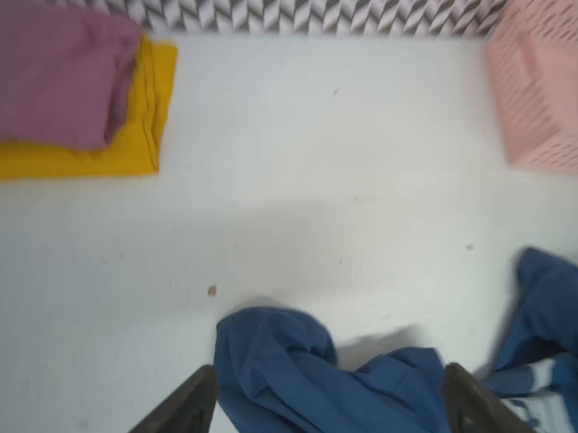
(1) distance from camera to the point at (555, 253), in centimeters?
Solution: Approximately 29.6 cm.
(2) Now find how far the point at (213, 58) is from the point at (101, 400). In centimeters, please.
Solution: Estimated: 43.6 cm.
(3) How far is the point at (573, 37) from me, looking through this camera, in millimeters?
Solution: Roughly 395 mm.
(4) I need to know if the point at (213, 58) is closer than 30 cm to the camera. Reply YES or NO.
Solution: NO.
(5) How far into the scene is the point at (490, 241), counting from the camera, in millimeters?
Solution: Approximately 301 mm.
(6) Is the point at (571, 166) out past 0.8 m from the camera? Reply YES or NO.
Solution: NO.
